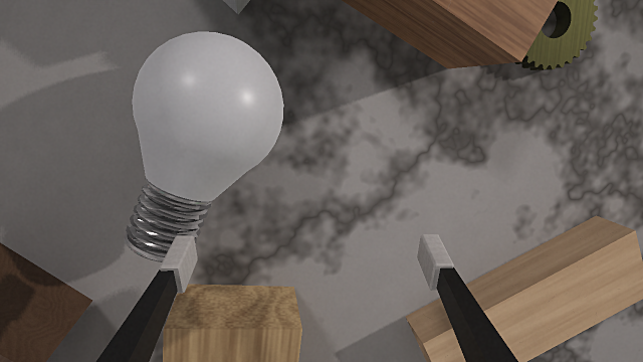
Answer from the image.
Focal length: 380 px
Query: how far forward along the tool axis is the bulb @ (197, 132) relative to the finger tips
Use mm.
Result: 8
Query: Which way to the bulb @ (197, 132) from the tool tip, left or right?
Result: left
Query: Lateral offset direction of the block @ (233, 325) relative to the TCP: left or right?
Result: left
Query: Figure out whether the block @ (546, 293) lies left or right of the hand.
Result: right
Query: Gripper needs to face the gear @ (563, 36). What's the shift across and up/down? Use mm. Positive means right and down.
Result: [116, -56]
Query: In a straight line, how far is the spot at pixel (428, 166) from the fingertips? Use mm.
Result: 87
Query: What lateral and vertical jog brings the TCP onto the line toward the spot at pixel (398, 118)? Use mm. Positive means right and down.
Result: [42, -22]
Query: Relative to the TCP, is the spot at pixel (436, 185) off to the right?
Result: yes
